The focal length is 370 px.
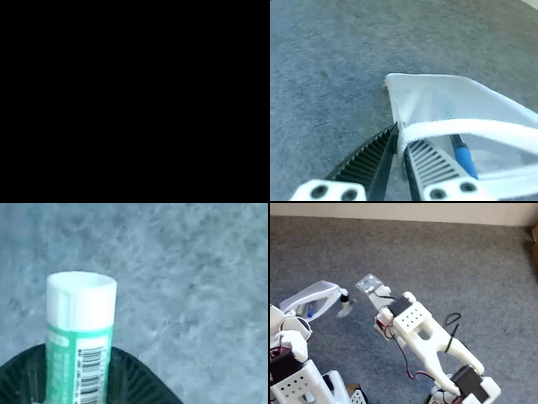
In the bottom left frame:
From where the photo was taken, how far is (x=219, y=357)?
0.197m

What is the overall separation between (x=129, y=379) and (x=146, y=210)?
0.090 meters

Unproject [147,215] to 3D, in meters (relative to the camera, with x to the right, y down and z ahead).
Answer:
(0.006, -0.042, 0.174)

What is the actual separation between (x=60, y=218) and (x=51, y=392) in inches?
3.45

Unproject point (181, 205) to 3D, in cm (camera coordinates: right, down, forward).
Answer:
(2.2, -4.7, 17.5)

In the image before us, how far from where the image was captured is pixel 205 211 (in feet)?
0.580

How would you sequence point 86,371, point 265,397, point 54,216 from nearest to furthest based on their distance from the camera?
point 86,371 < point 54,216 < point 265,397

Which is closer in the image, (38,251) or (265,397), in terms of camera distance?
(38,251)

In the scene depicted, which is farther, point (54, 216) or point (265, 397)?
point (265, 397)

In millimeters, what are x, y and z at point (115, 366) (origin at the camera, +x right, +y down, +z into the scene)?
(-6, 21, 122)

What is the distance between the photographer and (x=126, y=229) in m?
0.175

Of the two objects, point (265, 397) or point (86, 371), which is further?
point (265, 397)

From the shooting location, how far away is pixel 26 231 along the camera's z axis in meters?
0.171

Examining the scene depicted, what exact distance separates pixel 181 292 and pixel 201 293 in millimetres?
10

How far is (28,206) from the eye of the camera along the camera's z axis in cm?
16.8

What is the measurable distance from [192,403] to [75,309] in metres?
0.115

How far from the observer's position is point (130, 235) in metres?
0.176

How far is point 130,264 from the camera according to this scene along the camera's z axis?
0.589 feet

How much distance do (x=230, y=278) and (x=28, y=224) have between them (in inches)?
4.02

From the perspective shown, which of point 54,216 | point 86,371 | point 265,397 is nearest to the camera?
point 86,371

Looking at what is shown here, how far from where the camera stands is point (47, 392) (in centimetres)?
12.0

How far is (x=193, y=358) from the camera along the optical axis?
0.195 m

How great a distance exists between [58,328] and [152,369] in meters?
0.091
